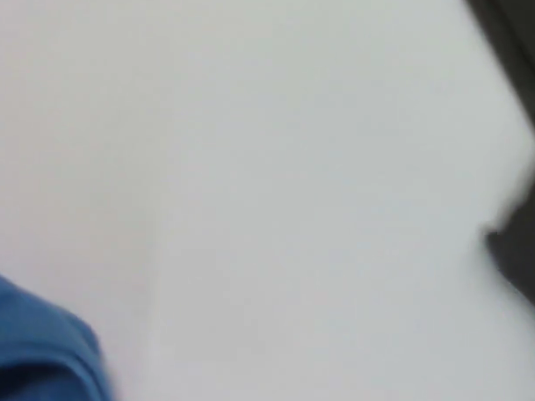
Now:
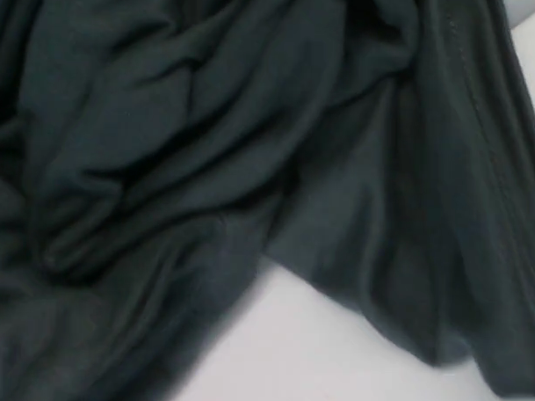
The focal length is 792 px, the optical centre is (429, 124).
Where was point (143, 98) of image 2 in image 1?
out of view
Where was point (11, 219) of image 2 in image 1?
out of view
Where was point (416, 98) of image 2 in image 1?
out of view
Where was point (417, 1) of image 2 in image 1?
out of view
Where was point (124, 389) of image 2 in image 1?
out of view
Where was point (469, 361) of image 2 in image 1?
out of view
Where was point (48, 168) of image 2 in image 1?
out of view
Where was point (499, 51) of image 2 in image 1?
out of view
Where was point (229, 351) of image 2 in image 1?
out of view
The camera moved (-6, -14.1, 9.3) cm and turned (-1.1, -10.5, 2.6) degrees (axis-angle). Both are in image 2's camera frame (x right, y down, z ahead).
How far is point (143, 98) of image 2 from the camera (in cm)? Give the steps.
In image 1: out of view, so can't triangulate
Depth ≈ 19.1 cm
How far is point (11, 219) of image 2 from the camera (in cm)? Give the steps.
In image 1: out of view, so can't triangulate
Depth ≈ 21.0 cm
